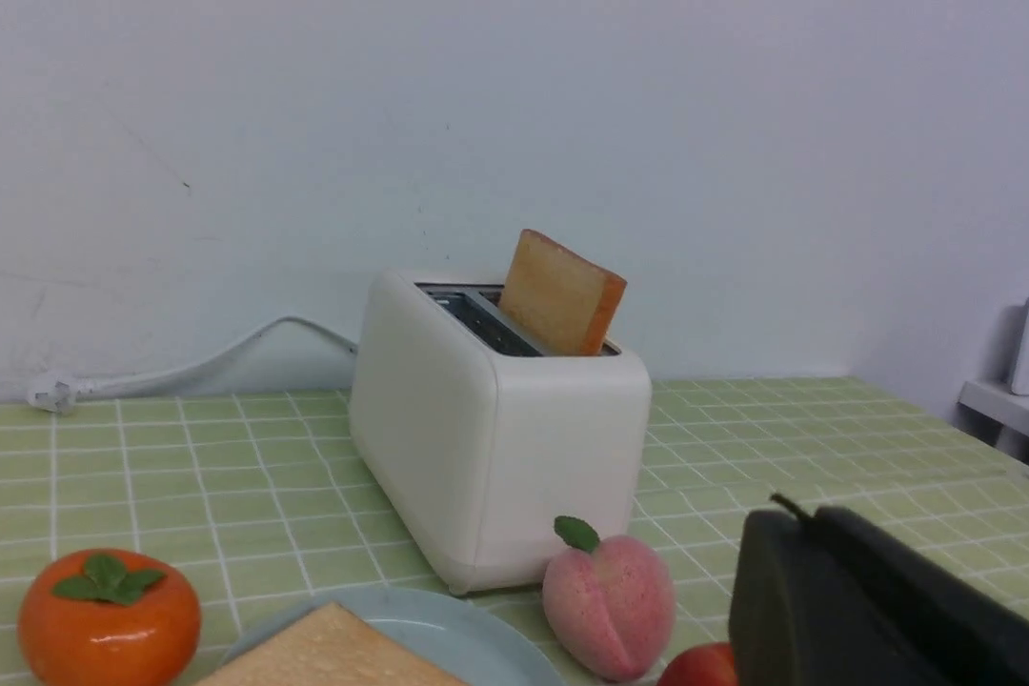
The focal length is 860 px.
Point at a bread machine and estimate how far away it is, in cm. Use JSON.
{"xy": [507, 439], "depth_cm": 49.9}
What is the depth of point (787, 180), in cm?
95.1
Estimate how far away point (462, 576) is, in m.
0.526
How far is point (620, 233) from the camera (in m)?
0.896
